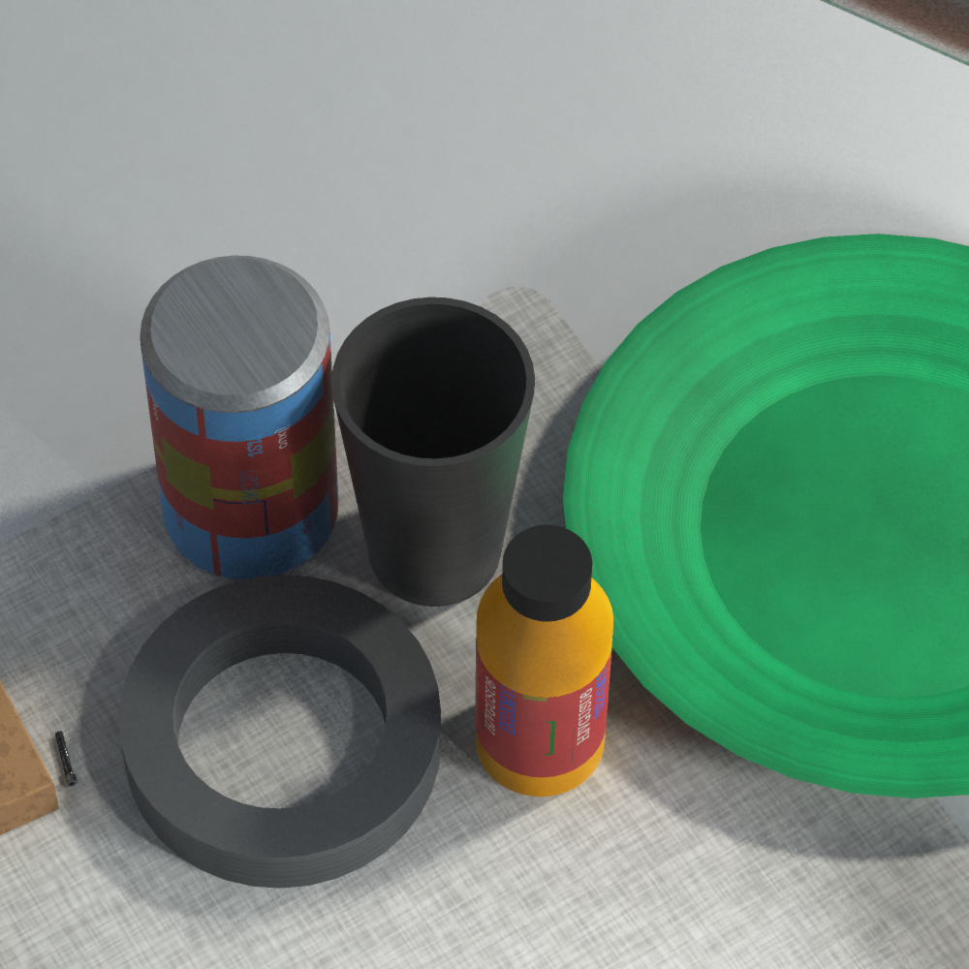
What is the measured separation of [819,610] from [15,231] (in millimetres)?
355

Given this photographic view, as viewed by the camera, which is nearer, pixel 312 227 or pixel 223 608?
pixel 223 608

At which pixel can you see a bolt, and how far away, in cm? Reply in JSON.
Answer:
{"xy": [66, 761], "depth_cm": 129.1}

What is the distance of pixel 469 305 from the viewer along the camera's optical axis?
4.148 ft

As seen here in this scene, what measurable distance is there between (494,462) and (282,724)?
13.6 centimetres

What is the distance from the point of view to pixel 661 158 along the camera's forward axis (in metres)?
1.44

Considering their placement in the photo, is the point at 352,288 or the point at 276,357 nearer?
the point at 276,357

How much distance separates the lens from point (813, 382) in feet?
4.53

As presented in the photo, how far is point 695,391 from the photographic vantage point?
1.37 m

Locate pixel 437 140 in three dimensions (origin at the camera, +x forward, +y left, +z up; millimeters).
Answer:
(1446, 19, 138)

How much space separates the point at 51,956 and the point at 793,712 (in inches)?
10.94

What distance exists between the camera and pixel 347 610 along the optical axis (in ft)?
4.27

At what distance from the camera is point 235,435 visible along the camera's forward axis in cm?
124.7

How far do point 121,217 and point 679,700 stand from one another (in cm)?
31.5

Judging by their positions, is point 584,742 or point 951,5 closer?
point 951,5

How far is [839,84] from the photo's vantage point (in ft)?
4.80

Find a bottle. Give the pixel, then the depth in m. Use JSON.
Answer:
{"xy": [543, 665], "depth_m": 1.212}

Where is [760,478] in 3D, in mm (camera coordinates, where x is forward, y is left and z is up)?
(1356, -104, 2)

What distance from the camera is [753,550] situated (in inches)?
52.72
